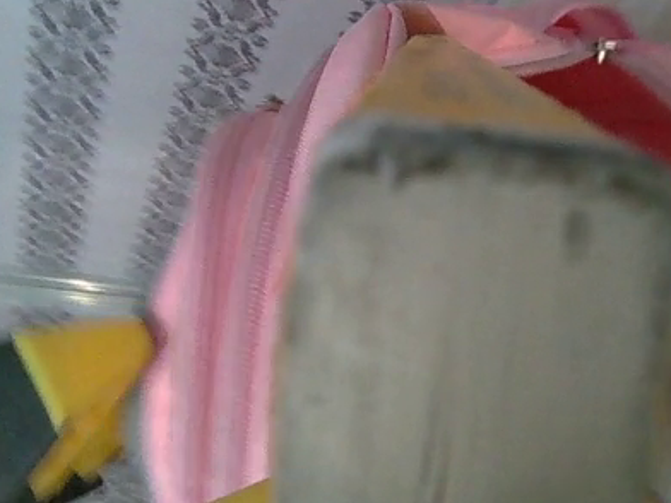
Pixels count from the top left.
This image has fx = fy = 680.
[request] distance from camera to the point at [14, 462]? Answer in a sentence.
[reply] I'd say 22.9 cm.
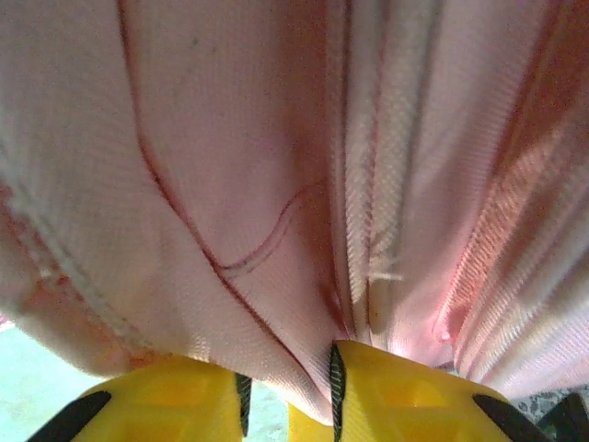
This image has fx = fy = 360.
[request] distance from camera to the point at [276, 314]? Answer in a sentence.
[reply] I'd say 7.6 cm.
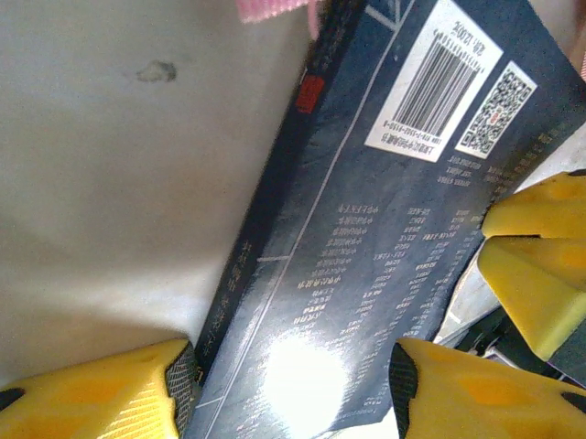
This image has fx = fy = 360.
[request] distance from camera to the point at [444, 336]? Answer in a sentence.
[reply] I'd say 29.5 cm.
